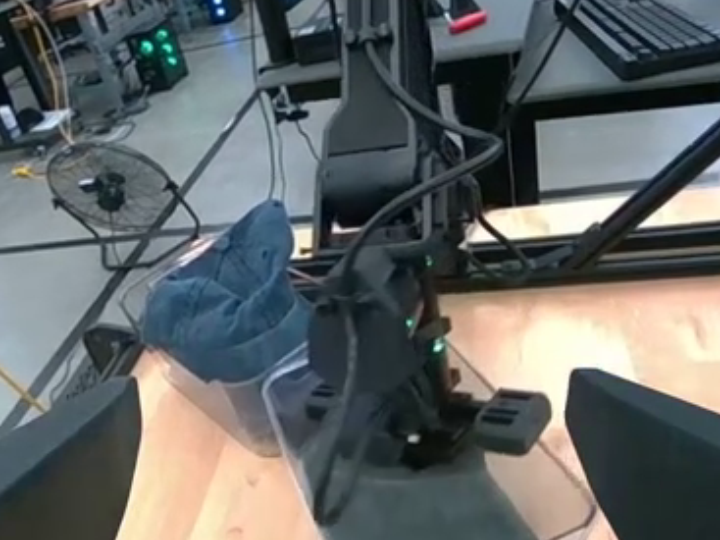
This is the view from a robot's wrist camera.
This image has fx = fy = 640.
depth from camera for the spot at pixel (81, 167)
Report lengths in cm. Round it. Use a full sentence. In this image, the depth of the spot at pixel (81, 167) is roughly 262 centimetres.
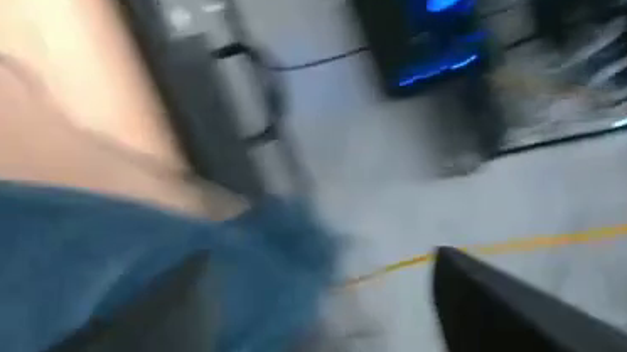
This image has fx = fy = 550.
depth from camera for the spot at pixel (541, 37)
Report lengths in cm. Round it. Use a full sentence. In this image, the depth of the spot at pixel (541, 37) is roughly 258 centimetres.
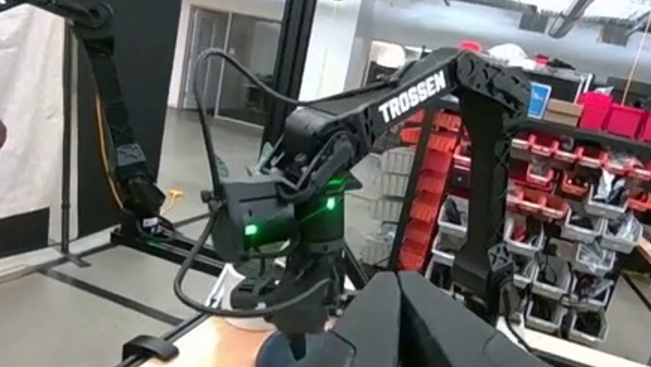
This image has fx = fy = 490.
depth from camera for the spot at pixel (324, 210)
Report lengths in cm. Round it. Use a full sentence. In this image, the depth of the spot at pixel (324, 210) is roughly 47 centimetres.
